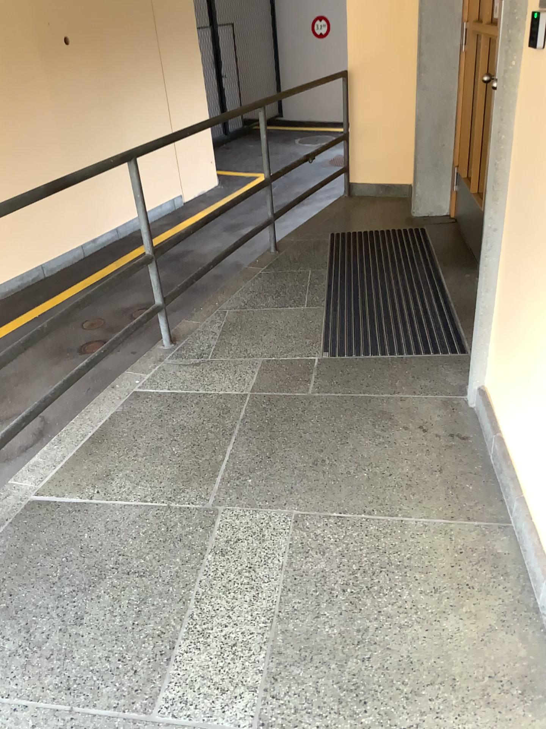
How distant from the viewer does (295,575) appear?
172 centimetres

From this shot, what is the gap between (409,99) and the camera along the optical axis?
14.6 ft

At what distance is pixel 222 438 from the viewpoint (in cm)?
232

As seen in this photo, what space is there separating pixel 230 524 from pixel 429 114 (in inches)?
125

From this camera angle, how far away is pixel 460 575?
166 centimetres

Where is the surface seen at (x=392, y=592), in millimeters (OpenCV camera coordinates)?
(328, 641, 1637)

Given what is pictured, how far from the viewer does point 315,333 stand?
299 centimetres

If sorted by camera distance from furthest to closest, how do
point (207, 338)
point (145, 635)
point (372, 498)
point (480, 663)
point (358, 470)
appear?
point (207, 338) > point (358, 470) > point (372, 498) > point (145, 635) > point (480, 663)

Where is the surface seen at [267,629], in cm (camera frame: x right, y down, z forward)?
(-1, 71, 157)

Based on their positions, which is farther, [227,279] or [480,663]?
[227,279]

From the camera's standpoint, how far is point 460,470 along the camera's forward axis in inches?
80.1

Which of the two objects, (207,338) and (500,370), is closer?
(500,370)

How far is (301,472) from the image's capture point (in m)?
2.11

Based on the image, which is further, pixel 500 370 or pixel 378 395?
pixel 378 395

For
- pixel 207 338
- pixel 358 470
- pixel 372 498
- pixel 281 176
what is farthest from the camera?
pixel 281 176

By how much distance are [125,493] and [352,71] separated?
152 inches

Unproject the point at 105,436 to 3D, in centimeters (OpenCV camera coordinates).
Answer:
(-68, 32, 244)

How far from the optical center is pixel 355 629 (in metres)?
1.55

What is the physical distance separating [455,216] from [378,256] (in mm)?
851

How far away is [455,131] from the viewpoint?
385cm

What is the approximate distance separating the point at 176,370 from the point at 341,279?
123 centimetres

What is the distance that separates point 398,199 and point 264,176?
59.6 inches

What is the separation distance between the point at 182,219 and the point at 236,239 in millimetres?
603
